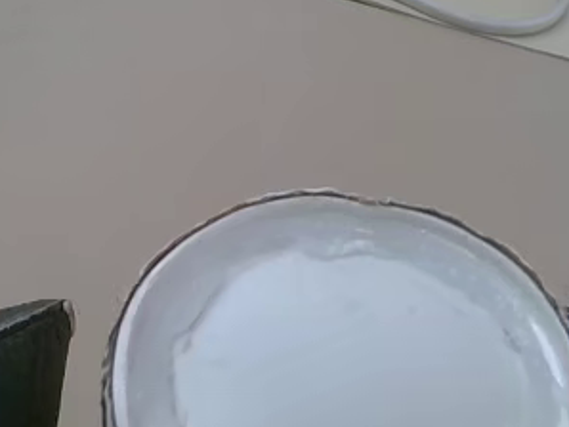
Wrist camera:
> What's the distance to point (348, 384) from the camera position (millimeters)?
approximately 81 millimeters
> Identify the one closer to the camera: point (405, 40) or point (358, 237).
point (358, 237)
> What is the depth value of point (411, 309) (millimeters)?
approximately 89 millimeters
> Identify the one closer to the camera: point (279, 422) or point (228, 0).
point (279, 422)
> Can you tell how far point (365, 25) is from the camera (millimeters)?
approximately 266 millimeters
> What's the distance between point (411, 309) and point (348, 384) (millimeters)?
approximately 13 millimeters
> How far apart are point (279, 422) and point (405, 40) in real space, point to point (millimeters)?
approximately 208 millimeters
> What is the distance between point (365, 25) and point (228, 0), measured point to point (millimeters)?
approximately 49 millimeters
